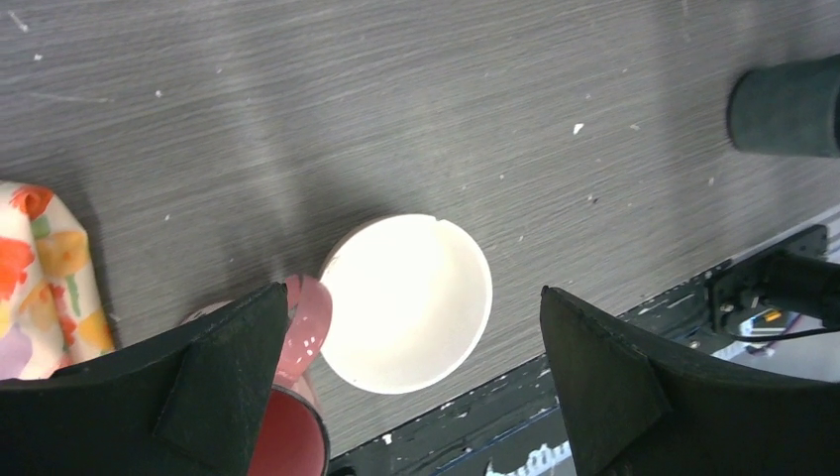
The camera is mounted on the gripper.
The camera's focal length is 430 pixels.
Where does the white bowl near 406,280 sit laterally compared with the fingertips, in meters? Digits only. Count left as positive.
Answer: 0.007
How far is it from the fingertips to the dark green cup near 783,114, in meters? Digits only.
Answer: 0.416
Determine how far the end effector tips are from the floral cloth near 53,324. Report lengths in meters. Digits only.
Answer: 0.206
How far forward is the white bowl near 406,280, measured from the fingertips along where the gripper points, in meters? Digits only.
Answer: 0.099
